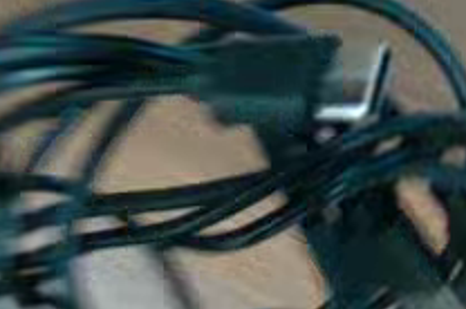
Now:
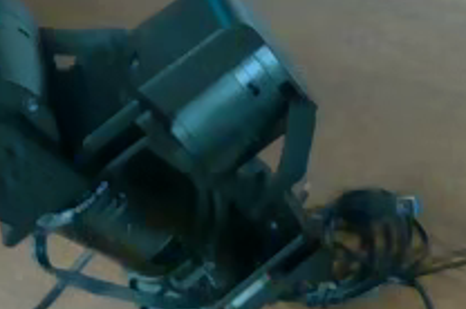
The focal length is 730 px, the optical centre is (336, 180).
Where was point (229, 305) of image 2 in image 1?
moved
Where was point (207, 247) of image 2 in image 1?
moved
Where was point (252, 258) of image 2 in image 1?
moved
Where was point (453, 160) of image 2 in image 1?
out of view
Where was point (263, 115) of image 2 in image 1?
moved
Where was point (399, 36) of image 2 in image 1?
out of view
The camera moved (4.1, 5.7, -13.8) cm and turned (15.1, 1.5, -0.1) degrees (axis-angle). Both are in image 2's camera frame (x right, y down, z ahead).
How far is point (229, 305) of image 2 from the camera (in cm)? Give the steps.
Match in image 1: it moved, so can't triangulate
Depth by eye ~ 35.0 cm
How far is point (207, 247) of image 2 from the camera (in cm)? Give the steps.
Match in image 1: it moved, so can't triangulate
Depth by eye ~ 31.8 cm
